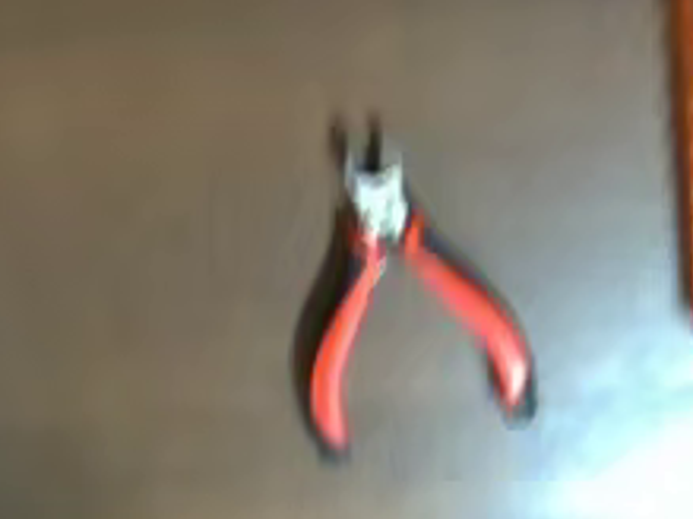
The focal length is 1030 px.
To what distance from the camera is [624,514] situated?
0.371 metres

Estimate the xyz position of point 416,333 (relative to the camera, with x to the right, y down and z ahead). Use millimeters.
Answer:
(23, 25, 345)

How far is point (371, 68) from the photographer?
1.045 feet

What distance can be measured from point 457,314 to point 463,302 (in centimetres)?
1.4

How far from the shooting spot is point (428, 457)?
1.179 ft

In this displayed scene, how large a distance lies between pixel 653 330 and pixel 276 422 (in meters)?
0.130

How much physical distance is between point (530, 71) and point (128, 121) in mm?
124

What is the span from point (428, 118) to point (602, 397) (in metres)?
0.115

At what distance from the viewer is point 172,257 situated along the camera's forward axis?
1.089 feet

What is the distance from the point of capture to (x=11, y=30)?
1.009 feet

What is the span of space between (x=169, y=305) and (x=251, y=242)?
0.035 m

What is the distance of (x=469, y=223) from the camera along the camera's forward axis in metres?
0.335

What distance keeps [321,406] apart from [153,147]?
100 mm

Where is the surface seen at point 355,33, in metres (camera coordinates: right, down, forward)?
(0.002, -0.067, 0.315)

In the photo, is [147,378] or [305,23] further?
[147,378]

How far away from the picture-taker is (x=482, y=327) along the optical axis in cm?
33.4

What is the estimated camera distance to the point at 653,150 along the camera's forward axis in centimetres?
33.2

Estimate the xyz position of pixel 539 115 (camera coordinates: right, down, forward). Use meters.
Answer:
(0.059, -0.044, 0.327)

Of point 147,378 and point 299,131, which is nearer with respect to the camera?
point 299,131

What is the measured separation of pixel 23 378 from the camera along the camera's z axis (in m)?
0.340

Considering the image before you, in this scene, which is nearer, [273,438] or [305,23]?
[305,23]
